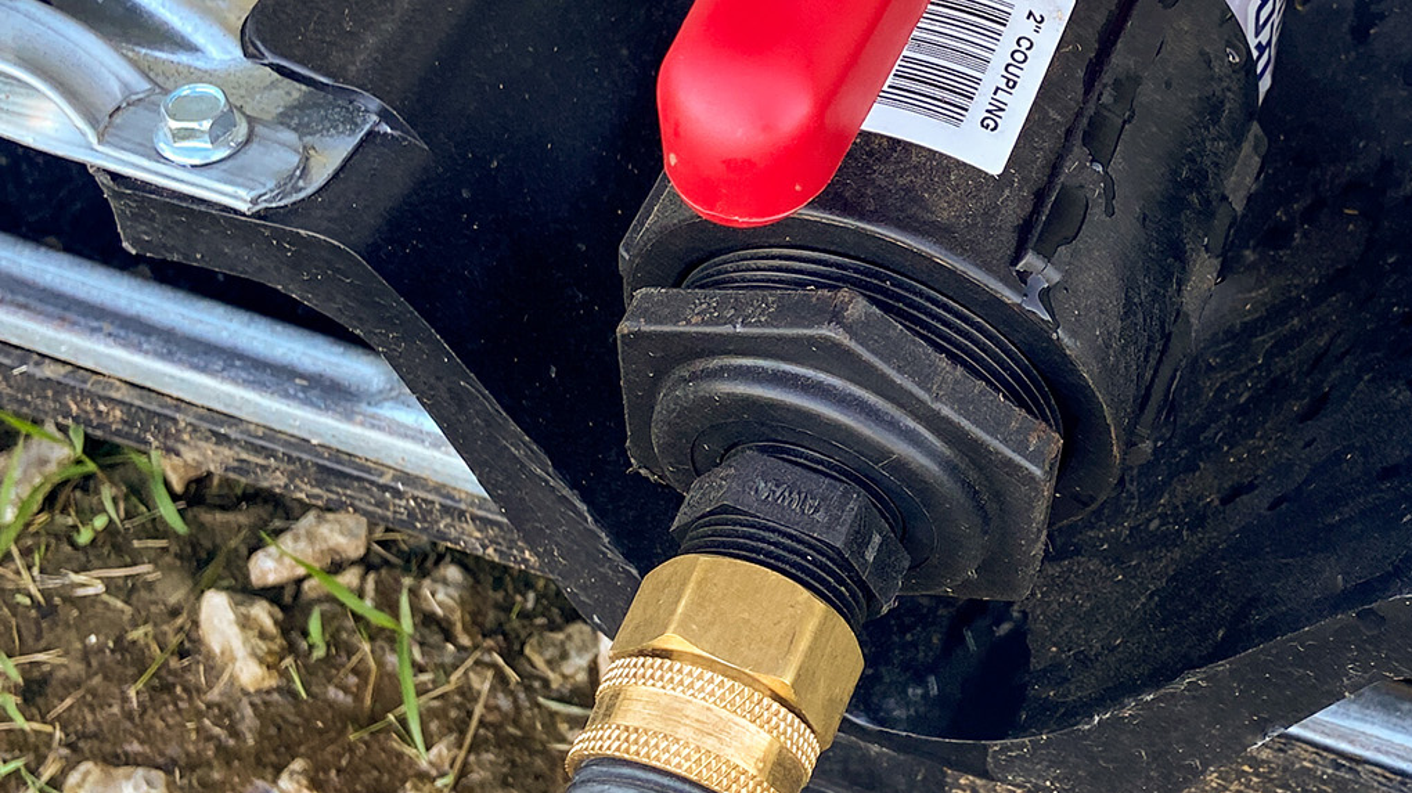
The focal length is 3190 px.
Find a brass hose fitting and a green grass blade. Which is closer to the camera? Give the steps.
Brass hose fitting: pixel (726, 684), depth ≈ 41.6 cm
Green grass blade: pixel (409, 671), depth ≈ 60.9 cm
Compare the depths: 41.6 < 60.9
Answer: brass hose fitting
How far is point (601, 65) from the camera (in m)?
0.531
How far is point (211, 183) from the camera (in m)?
0.481
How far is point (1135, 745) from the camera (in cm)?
47.1
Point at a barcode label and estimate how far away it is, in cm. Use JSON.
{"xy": [975, 64], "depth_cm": 43.8}
